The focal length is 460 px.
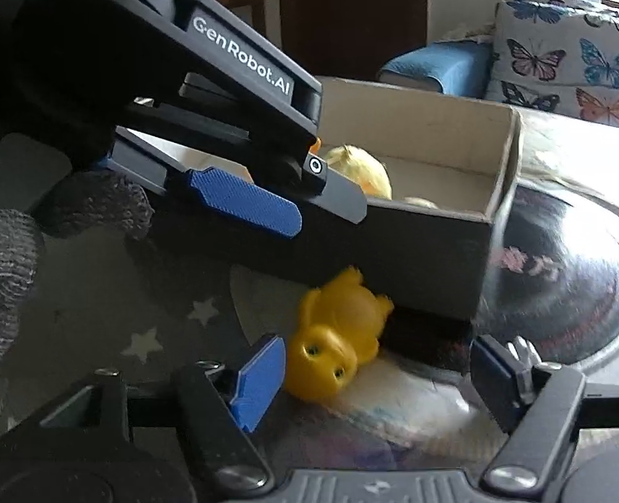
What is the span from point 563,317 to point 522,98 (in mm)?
1380

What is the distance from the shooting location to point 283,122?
0.129 metres

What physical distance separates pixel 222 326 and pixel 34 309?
0.160m

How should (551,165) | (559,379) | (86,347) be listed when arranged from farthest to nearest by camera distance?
(551,165) > (86,347) > (559,379)

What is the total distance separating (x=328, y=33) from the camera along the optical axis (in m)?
2.331

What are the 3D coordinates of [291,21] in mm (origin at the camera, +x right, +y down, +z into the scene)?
(-131, -1227, 2262)

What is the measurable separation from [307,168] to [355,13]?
236.8 cm

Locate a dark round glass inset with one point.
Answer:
(581, 292)

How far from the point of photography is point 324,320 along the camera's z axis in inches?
8.95

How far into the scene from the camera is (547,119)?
53.0cm

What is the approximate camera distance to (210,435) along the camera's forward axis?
71 mm

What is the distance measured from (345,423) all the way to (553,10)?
161.9cm

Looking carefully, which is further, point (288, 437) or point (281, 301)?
point (281, 301)

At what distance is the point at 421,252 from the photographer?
245 mm

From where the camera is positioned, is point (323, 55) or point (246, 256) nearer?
point (246, 256)

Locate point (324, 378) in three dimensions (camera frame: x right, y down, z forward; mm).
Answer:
(6, 57, 203)

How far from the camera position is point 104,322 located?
29.1 cm

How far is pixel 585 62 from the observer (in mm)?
1253

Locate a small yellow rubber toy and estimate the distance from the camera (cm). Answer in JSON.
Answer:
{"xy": [337, 335], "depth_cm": 21.7}
